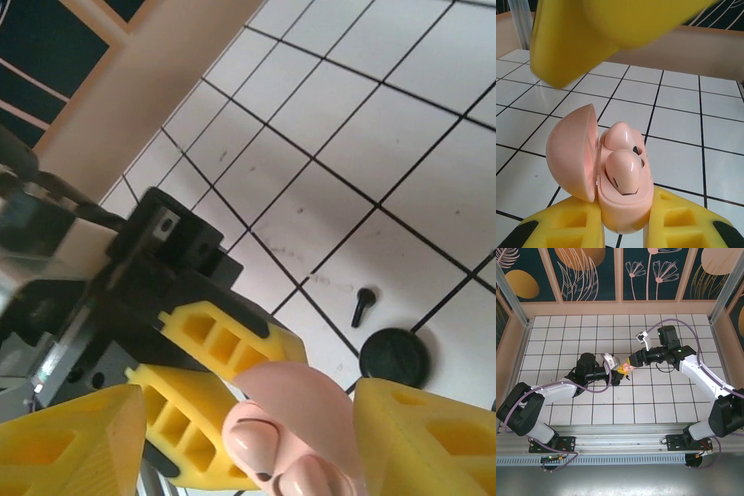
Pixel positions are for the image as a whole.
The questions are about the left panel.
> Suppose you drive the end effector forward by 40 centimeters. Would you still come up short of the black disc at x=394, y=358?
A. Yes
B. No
B
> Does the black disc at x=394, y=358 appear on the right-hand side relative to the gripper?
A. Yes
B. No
A
